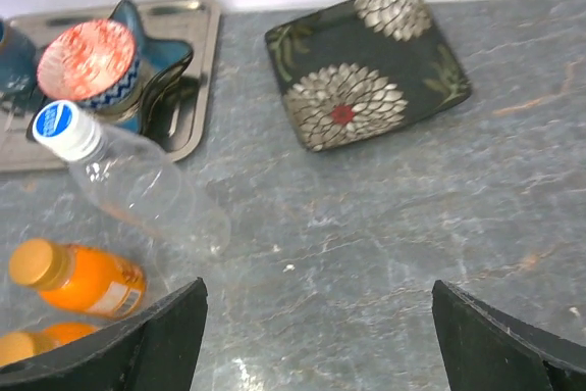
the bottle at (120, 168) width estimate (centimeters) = 6
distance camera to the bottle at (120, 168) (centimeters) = 27
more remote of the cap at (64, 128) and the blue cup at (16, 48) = blue cup
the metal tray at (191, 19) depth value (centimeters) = 54
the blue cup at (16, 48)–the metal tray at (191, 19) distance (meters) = 0.22
